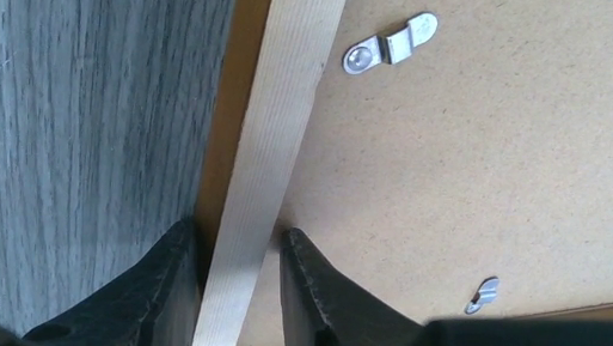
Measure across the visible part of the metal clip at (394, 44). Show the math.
Real size ~ 2.3 cm
Edge pixels: (344, 68), (436, 25)
Size in pixels = sqrt((436 - 344)**2 + (68 - 25)**2) = 102 px
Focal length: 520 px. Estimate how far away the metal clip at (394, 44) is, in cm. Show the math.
Distance = focal length * real size / size in pixels = 520 * 2.3 / 102 = 11.7 cm
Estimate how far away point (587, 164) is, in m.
0.169
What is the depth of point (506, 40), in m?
0.127
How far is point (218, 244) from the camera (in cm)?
13.5
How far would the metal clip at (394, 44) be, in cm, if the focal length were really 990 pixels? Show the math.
Distance = focal length * real size / size in pixels = 990 * 2.3 / 102 = 22.3 cm
